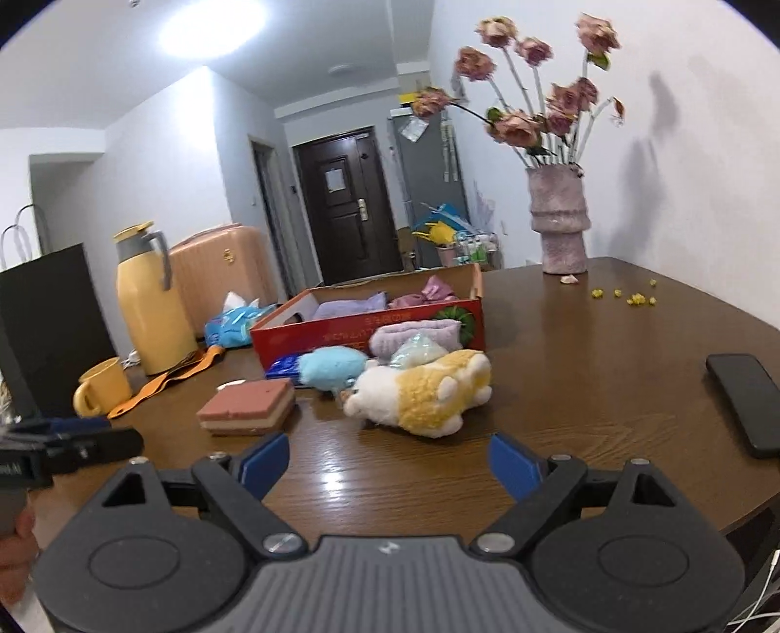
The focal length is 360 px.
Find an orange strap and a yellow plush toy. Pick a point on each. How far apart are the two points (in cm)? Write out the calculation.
Orange strap: at (201, 359), depth: about 64.1 cm
Yellow plush toy: at (426, 399), depth: about 27.6 cm
Offset across the image: about 39.9 cm
Depth offset = 64.1 - 27.6 = 36.5 cm
Straight-line distance = sqrt(offset across the image^2 + depth offset^2) = sqrt(39.9^2 + 36.5^2) = 54.1 cm
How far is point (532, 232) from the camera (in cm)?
146.9
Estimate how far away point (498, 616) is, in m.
0.04
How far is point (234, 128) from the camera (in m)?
2.74
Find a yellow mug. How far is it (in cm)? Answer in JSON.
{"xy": [104, 387], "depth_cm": 48.7}
